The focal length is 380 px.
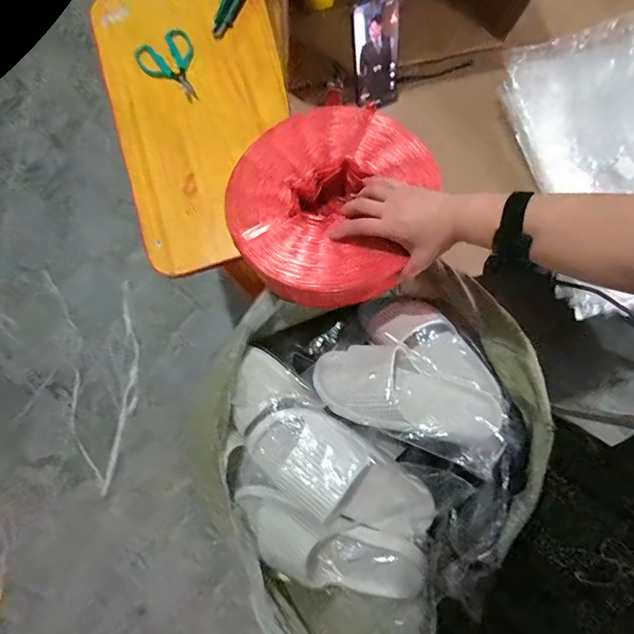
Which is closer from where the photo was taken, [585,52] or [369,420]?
[369,420]

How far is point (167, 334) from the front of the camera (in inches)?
52.30

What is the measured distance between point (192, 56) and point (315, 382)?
642mm

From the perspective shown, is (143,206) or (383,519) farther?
(143,206)

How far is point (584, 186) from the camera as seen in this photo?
0.649 meters

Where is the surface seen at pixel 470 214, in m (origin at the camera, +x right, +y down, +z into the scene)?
(0.165, -0.111, 0.415)

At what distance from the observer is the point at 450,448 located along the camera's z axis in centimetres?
48.7

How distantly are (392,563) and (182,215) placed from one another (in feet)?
2.045

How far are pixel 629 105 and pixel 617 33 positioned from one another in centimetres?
13.5

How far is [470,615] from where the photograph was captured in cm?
48.1

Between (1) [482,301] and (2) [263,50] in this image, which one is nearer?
(1) [482,301]

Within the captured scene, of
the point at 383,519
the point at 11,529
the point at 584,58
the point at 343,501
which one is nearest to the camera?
the point at 343,501

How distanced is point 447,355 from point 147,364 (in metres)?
1.073

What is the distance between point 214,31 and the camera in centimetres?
72.8

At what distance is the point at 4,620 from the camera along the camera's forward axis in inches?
44.64

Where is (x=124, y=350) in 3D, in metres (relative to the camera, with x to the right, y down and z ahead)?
(-0.648, 0.115, 1.297)

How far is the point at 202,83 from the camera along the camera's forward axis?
705mm

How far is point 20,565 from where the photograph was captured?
1085 mm

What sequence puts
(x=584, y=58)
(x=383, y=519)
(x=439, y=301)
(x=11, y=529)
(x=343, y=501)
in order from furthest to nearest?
(x=11, y=529) → (x=584, y=58) → (x=439, y=301) → (x=383, y=519) → (x=343, y=501)

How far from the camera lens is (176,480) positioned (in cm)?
125.3

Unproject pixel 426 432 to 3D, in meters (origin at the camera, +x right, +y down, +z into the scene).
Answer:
(0.140, 0.148, 0.494)

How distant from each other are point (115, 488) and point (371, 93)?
1.284 meters

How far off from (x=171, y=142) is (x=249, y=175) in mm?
248
